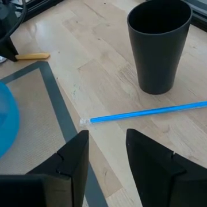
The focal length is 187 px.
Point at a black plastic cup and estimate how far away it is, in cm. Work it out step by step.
Location: (158, 42)
Opposite edges: (132, 47), (183, 47)
Size in pixels = 183 − 132 = 51 px
Physical size ≈ 6.5 cm
Depth = focal length × physical size / size in pixels = 187 × 6.5 / 51 = 23.8 cm
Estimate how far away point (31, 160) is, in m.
0.311
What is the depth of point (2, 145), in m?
0.299
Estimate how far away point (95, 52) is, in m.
0.417
